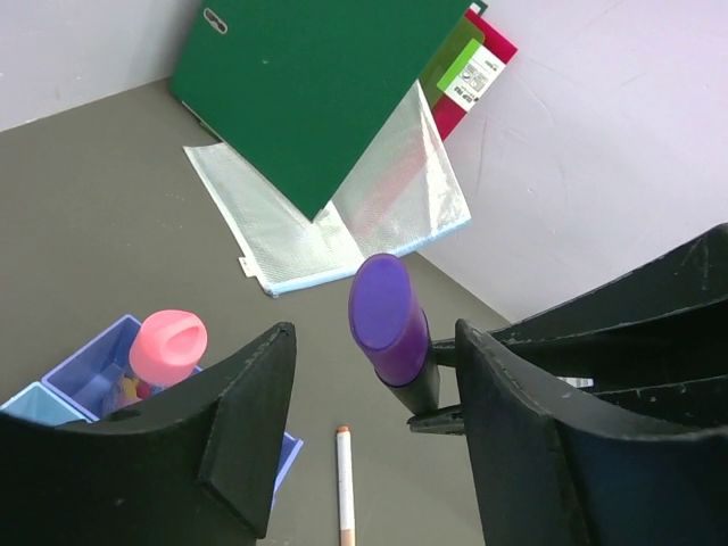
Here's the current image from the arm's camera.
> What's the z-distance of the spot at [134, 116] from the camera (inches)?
22.1
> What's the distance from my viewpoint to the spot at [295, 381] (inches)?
18.0
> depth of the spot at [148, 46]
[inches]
22.2
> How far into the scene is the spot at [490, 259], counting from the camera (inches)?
28.8
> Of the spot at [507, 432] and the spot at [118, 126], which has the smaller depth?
spot at [507, 432]
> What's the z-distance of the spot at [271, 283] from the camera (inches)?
20.2
